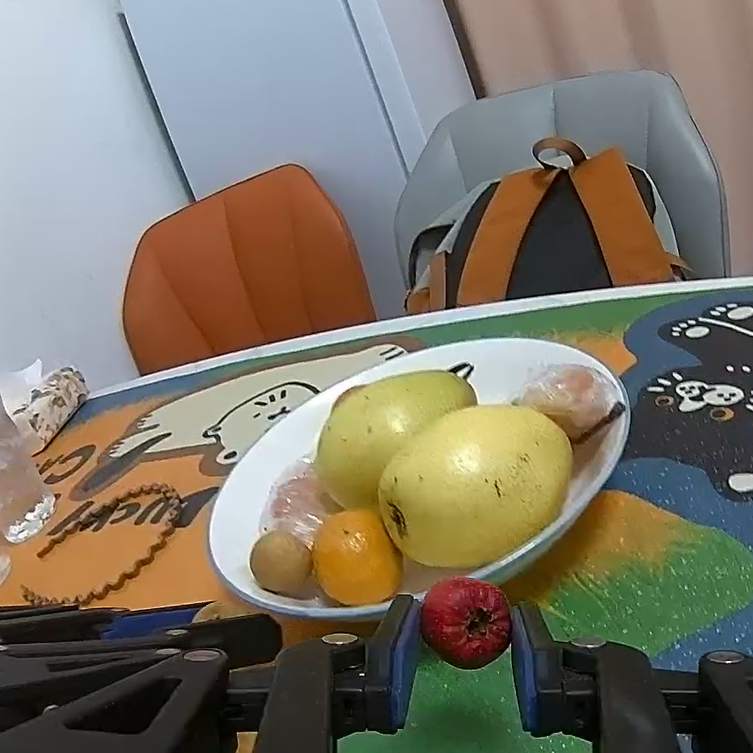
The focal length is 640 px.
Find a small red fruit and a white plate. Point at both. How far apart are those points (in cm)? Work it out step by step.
Small red fruit: at (467, 623), depth ≈ 13.3 cm
White plate: at (248, 485), depth ≈ 31.9 cm
Difference in the image plane ≈ 11.7 cm
Depth difference = 31.9 - 13.3 = 18.6 cm
Distance = sqrt(difference in the image plane^2 + depth difference^2) = sqrt(11.7^2 + 18.6^2) = 22.0 cm
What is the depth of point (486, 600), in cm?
13.6
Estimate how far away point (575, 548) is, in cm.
26.3
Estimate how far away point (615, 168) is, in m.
0.686
